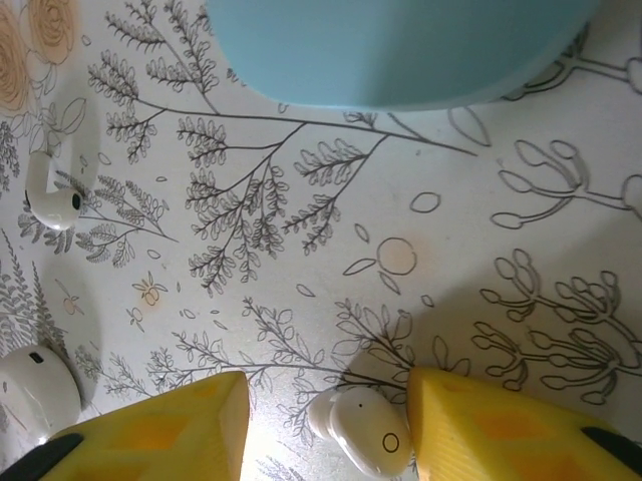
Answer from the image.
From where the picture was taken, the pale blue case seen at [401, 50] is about fifty-one millimetres away.
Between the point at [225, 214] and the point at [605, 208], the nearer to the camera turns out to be the point at [605, 208].
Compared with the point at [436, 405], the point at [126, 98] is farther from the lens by forty-six millimetres.
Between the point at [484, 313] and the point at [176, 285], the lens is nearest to the point at [484, 313].
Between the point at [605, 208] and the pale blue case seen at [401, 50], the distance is forty-four millimetres.
